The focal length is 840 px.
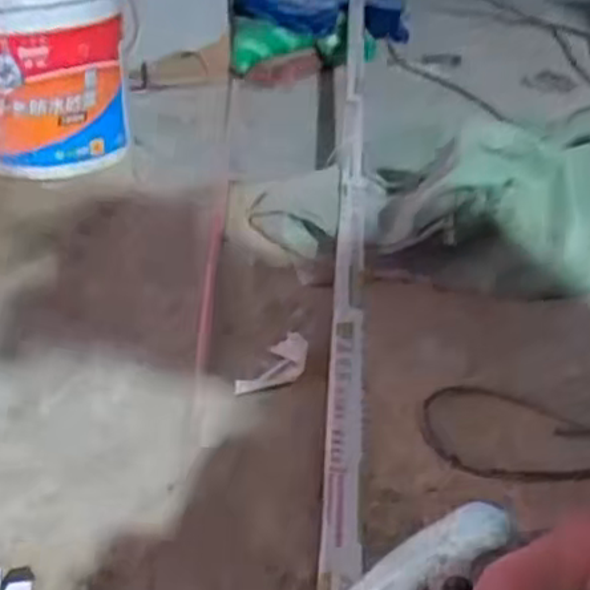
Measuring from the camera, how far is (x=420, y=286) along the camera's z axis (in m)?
1.037

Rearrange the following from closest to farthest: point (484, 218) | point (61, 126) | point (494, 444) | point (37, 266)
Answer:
point (494, 444) < point (484, 218) < point (37, 266) < point (61, 126)

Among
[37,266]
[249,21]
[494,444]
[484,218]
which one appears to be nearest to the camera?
[494,444]

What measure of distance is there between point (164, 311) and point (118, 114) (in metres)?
0.560

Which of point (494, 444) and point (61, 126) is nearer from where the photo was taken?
point (494, 444)

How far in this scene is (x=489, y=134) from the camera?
3.422 feet

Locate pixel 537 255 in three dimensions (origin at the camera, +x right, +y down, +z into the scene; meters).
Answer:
(0.289, -0.045, 1.046)

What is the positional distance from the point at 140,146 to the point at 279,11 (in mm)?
654

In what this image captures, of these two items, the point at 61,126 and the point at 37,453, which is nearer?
the point at 37,453

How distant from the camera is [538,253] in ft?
3.428

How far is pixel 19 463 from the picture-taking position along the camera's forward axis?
818 mm

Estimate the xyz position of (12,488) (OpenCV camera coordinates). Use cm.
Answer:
(-27.4, 18.7, 77.9)

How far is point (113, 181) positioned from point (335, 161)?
0.420 meters

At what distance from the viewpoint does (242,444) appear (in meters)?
0.789

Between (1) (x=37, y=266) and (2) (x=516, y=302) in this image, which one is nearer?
(2) (x=516, y=302)

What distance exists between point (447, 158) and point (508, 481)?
0.398 m

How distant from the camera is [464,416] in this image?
2.816ft

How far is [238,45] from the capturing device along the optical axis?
2055mm

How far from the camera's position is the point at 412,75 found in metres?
1.900

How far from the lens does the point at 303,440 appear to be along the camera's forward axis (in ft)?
2.703

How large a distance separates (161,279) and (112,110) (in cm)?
47.6

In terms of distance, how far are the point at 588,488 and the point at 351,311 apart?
296 mm

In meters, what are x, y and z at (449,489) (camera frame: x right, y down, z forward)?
(0.140, 0.178, 0.767)
